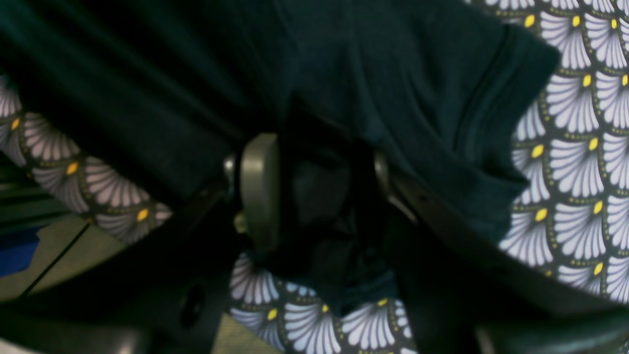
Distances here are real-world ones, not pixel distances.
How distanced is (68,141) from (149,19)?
0.07m

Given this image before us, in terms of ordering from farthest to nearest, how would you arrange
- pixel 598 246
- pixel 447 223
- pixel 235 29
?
pixel 598 246, pixel 235 29, pixel 447 223

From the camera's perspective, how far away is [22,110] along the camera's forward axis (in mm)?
121

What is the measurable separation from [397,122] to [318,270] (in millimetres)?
64

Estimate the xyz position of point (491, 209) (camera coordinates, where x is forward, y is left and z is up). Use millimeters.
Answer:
(103, -67, -12)

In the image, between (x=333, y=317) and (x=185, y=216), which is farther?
(x=333, y=317)

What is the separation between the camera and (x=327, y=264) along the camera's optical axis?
0.339 ft

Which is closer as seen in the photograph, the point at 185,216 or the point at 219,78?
the point at 185,216

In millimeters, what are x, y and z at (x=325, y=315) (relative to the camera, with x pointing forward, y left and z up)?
(124, -4, -64)

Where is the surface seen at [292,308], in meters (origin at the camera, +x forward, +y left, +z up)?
(0.125, 0.011, -0.061)

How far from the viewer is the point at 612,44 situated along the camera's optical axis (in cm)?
11.1

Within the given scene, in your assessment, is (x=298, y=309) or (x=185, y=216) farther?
(x=298, y=309)

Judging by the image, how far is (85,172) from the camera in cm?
12.2

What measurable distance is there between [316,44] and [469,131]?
0.07m

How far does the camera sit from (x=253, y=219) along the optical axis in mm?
87

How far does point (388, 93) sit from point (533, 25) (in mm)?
73

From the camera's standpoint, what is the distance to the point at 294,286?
0.408 feet

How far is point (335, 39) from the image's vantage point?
0.317 ft

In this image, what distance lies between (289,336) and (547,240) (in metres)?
0.13

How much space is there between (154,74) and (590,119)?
0.598 feet

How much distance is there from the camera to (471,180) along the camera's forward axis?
3.93 inches

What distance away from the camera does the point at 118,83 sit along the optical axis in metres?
0.10

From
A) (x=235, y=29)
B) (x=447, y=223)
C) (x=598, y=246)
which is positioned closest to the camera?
(x=447, y=223)
